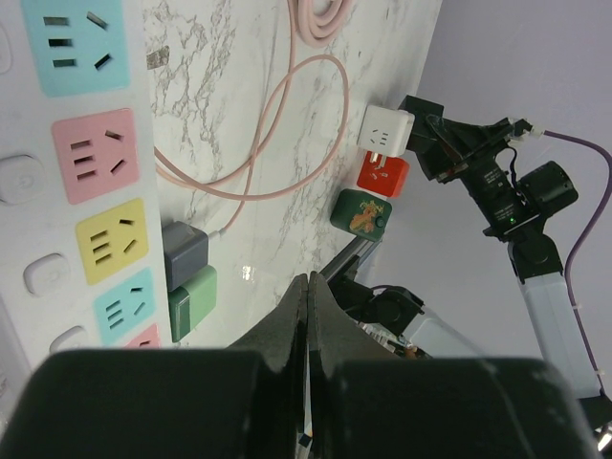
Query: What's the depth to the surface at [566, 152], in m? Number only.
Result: 0.694
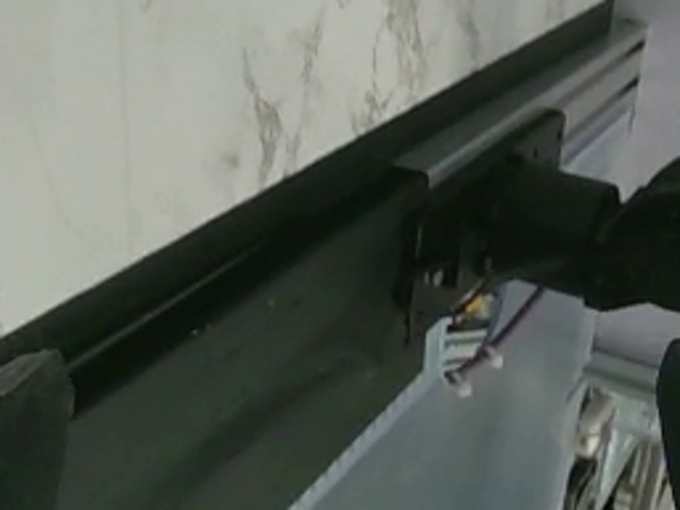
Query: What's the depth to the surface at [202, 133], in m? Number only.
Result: 0.323
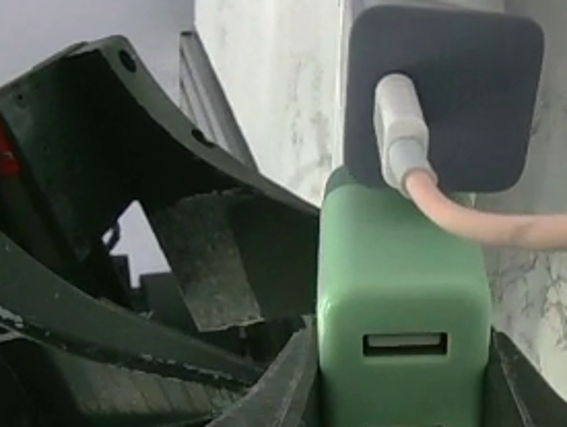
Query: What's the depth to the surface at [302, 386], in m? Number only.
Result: 0.113
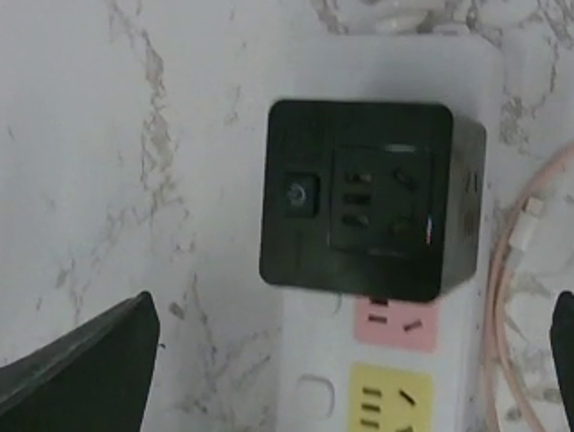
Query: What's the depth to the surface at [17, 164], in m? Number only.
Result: 0.392
